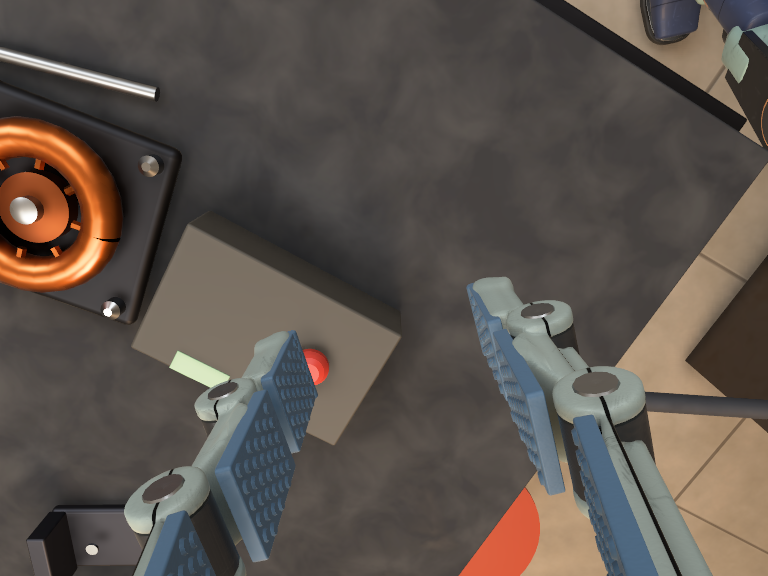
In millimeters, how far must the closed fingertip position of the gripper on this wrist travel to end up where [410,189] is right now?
269

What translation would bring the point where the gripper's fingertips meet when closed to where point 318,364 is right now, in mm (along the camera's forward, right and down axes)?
(226, -46, 28)

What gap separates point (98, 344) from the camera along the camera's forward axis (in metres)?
0.46

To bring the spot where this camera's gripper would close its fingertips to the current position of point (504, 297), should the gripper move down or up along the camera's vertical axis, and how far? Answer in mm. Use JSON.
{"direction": "up", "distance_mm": 21}

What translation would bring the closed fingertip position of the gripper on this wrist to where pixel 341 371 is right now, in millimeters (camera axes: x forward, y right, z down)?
(241, -31, 35)

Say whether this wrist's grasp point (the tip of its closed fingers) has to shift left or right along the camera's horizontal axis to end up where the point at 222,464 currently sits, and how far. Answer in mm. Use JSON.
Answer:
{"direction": "left", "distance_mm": 35}

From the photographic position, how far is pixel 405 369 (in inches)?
18.25

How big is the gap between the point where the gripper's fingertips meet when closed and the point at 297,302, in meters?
0.23

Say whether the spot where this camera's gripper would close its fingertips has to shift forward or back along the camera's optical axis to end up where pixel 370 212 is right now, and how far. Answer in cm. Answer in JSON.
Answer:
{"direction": "forward", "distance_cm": 25.7}

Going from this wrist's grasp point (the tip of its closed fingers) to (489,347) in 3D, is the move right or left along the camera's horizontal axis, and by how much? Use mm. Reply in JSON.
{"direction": "right", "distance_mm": 26}

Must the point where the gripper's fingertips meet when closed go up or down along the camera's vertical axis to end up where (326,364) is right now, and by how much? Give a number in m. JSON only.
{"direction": "down", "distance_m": 0.029}

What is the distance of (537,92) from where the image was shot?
0.40m

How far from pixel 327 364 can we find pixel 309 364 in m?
0.01

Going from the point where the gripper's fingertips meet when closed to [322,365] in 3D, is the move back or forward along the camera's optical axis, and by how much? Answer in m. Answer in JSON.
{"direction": "forward", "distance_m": 0.227}

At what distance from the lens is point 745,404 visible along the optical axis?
0.46 metres

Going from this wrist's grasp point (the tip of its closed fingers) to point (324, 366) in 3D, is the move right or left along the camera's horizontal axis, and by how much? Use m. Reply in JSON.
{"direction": "left", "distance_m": 0.042}

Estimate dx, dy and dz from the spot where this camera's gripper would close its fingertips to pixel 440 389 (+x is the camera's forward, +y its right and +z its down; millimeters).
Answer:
(300, 43, 58)

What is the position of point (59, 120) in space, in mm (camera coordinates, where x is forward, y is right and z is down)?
(394, -217, -112)

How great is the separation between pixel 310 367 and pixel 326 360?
13 millimetres

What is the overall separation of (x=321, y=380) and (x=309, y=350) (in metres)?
0.02
